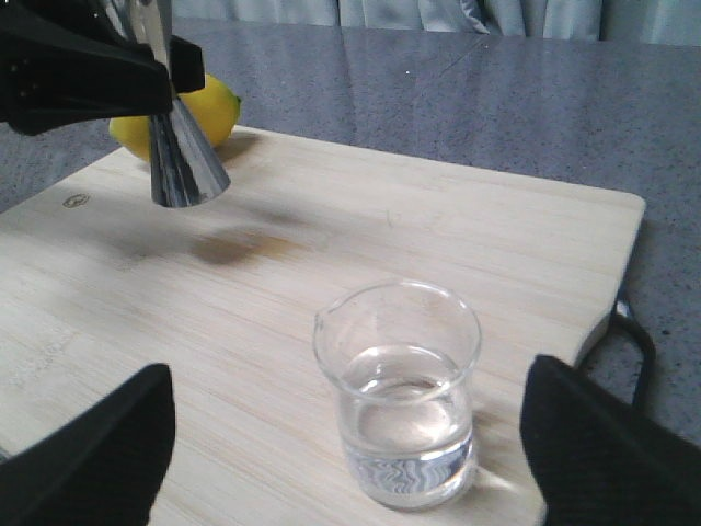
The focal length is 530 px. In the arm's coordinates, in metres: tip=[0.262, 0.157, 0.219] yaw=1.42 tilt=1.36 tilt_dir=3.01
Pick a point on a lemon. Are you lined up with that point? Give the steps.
Lemon: pixel (213, 104)
Where the gripper would land if it went straight down: below the image
Offset right in the image ≈ -0.093 m
Offset up in the image ≈ 0.287 m
Image right, in the arm's axes = (cos(yaw), sin(yaw)) = (cos(1.42), sin(1.42)) = (0.150, 0.989)
Image up, in the arm's axes = (-sin(yaw), cos(yaw)) = (-0.989, 0.150)
Move = offset right × image right + offset up × image up = -0.093 × (0.150, 0.989) + 0.287 × (-0.989, 0.150) = (-0.298, -0.049) m
Target = tip + move = (0.262, 0.157) + (-0.298, -0.049) = (-0.036, 0.108) m
Distance to move = √((-0.298)² + (-0.049)²) = 0.302 m
Lined up (within 0.02 m)? 0.302 ≥ 0.02, so no
